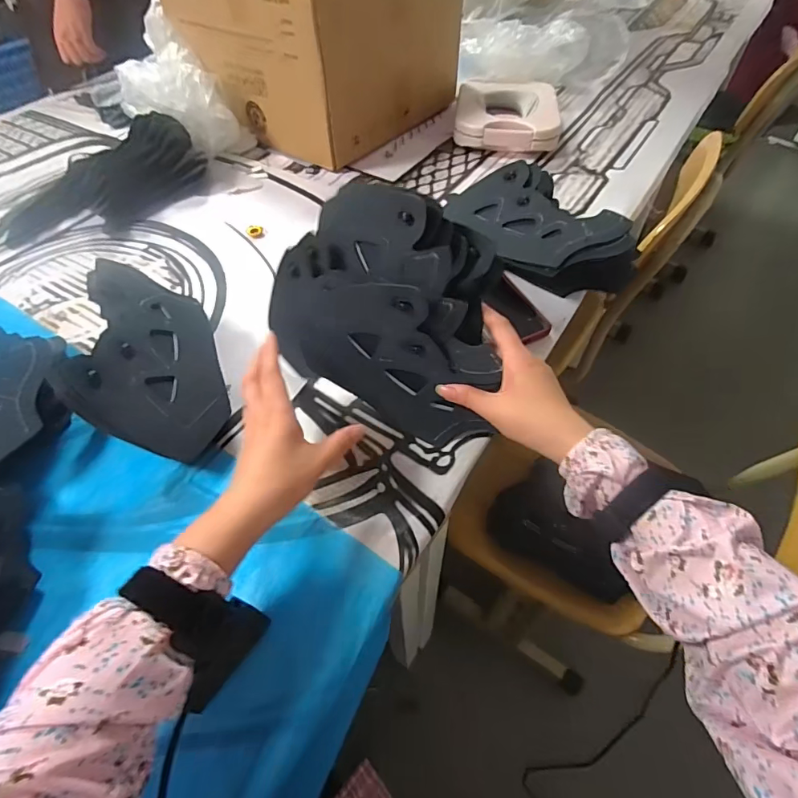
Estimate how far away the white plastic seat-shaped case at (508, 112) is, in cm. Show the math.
Endpoints: (454, 117), (561, 120)
Actual size: about 17.7 cm
Size in pixels = sqrt((561 - 454)^2 + (120 - 117)^2) = 107 px
Focal length: about 460 px
Distance = focal length * actual size / size in pixels = 460 * 17.7 / 107 = 76.1 cm
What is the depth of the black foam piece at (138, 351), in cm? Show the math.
Endpoints: (60, 361), (221, 429)
Actual size: about 16.8 cm
Size in pixels = sqrt((221 - 60)^2 + (429 - 361)^2) = 175 px
Distance = focal length * actual size / size in pixels = 460 * 16.8 / 175 = 44.2 cm
